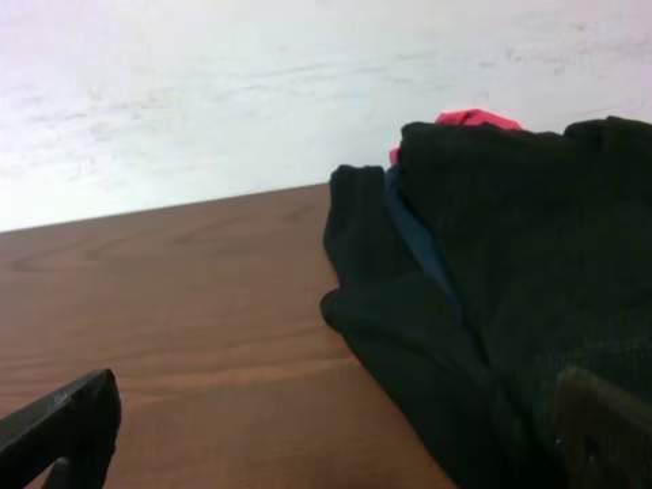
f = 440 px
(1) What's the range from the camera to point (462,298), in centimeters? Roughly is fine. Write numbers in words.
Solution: thirty-two centimetres
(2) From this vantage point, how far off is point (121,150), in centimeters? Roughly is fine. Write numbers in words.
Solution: fifty-seven centimetres
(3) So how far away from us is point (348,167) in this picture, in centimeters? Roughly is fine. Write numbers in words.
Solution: fifty-nine centimetres
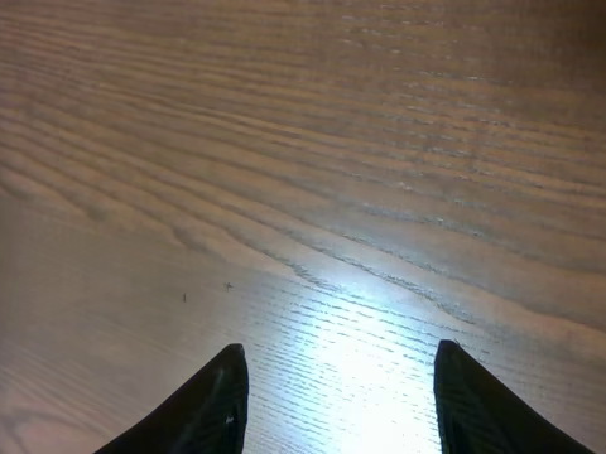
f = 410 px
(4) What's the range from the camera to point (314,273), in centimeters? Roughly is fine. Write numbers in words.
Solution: twenty-five centimetres
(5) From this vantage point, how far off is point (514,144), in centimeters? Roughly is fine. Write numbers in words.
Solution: nineteen centimetres
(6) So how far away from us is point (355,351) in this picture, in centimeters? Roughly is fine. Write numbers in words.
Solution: twenty-four centimetres
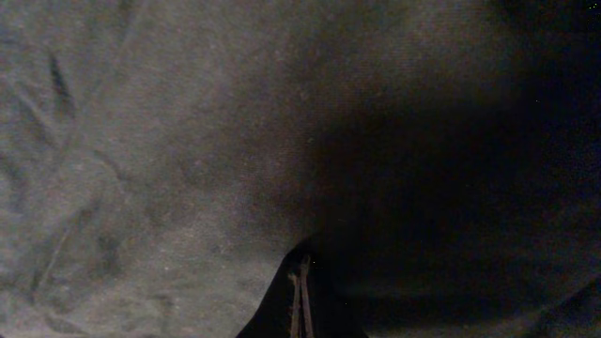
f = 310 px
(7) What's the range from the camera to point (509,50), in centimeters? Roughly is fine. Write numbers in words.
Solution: seven centimetres
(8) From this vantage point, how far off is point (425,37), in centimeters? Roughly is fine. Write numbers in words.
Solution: eight centimetres
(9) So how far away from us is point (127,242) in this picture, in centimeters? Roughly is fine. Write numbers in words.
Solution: twelve centimetres
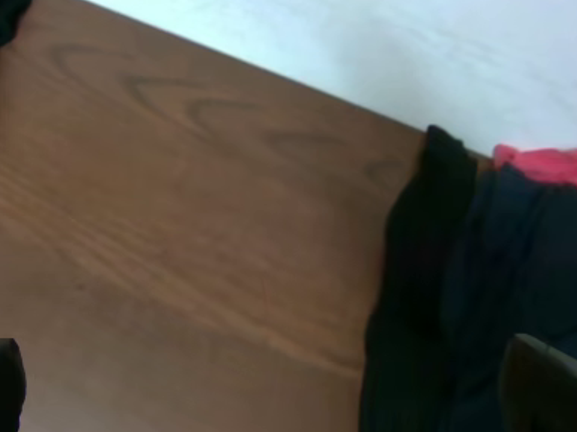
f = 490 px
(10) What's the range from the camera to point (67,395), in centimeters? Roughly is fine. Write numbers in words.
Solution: forty-five centimetres
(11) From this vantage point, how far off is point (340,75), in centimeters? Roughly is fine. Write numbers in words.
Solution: sixty-two centimetres
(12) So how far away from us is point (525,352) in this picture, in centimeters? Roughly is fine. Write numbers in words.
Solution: nine centimetres
